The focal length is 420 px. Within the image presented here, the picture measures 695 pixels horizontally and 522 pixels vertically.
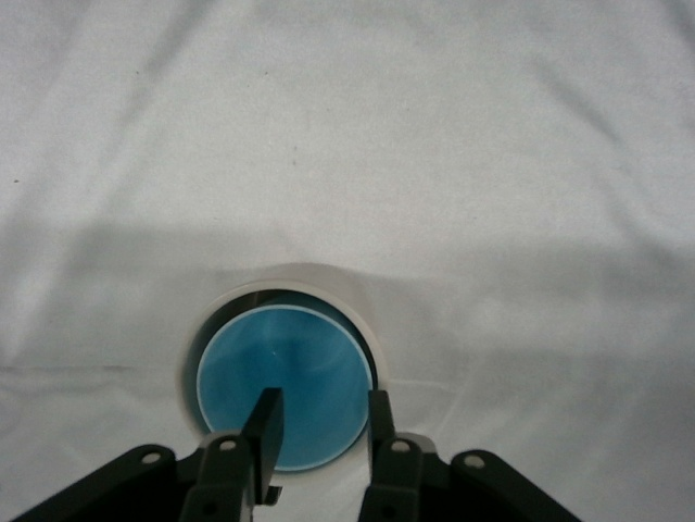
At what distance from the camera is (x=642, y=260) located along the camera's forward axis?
0.252 meters

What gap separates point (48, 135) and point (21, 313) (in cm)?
11.6

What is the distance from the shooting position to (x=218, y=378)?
7.52 inches

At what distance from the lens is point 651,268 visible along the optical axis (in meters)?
0.252

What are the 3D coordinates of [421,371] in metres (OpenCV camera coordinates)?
(0.045, 0.067, 0.267)

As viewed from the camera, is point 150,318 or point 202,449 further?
point 150,318

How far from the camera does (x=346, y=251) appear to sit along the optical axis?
0.258 meters

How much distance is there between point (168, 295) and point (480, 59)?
9.29 inches

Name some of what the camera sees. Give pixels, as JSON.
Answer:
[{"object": "white mug", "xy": [359, 315]}, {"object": "blue cup", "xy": [289, 394]}]

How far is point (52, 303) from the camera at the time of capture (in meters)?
0.271

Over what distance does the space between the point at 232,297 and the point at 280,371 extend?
2.16 inches

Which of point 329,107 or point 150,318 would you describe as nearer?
point 329,107

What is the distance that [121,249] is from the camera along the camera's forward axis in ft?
0.866

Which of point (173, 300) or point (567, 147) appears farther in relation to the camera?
point (173, 300)

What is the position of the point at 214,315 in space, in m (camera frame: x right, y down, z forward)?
(-0.058, 0.021, 0.178)

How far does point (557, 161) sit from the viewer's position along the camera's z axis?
246 millimetres

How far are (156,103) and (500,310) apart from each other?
243 mm

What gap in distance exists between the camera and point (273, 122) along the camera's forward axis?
24.9 centimetres
